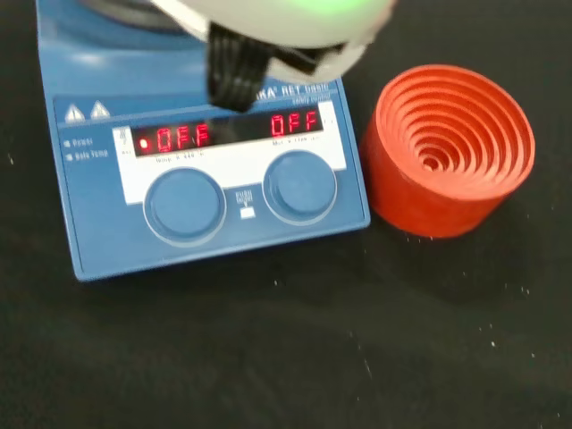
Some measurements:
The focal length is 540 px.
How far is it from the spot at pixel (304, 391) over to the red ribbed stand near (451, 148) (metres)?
Around 0.178 metres, point to point.

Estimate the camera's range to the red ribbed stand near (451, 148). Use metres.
Approximately 0.351 metres.

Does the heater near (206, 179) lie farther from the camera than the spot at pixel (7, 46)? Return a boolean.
false

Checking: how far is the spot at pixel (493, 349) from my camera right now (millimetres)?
Maybe 310 millimetres.

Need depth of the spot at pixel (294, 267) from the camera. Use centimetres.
The camera is 31.4 centimetres from the spot at pixel (294, 267).

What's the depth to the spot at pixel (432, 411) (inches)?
It's 11.4 inches away.

